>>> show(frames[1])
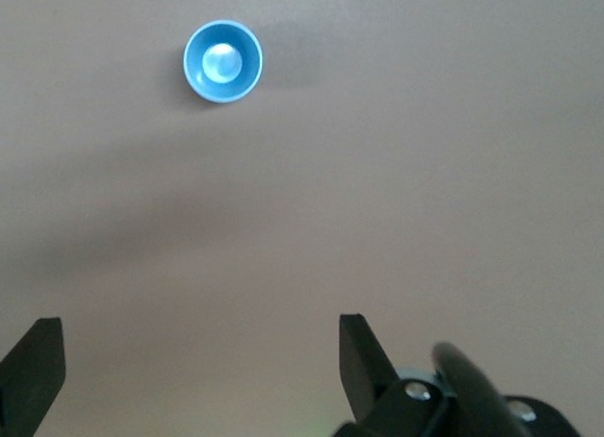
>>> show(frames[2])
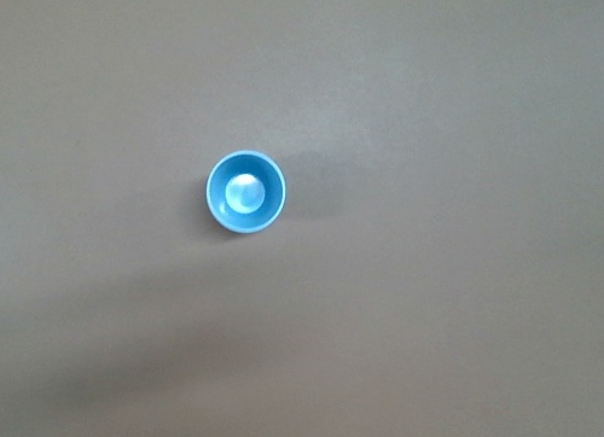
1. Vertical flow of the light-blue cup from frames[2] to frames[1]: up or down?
up
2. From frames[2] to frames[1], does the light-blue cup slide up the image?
yes
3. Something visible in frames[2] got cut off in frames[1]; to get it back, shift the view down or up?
up
